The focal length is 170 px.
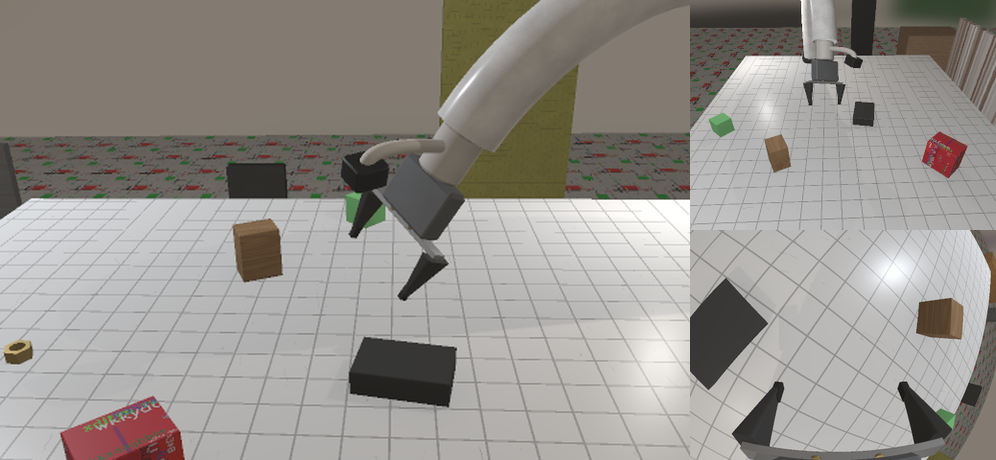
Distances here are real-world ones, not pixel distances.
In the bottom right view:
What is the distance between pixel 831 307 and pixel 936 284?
22.4 cm

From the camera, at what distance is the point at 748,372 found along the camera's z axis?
0.547 ft

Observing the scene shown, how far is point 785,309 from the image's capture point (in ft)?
0.584

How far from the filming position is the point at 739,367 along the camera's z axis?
16.2 centimetres

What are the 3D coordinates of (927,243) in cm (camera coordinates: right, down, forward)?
(17.5, -19.9, 26.7)

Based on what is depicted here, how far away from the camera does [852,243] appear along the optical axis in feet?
0.665

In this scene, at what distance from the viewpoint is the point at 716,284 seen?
141 mm

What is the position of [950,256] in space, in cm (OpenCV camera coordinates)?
(25.9, -20.1, 30.4)

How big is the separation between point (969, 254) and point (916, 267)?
30.9 centimetres

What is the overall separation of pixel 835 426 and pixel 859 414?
39 mm

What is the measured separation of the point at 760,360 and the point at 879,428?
0.210 meters

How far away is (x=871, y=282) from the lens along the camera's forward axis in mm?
219

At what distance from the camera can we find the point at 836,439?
22.1 centimetres

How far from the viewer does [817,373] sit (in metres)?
0.200

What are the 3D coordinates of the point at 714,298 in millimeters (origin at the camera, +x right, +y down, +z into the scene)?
(-122, -44, 123)

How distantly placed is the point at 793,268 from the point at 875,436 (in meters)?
0.275

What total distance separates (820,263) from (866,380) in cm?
16.5

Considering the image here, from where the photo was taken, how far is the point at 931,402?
30.4 cm
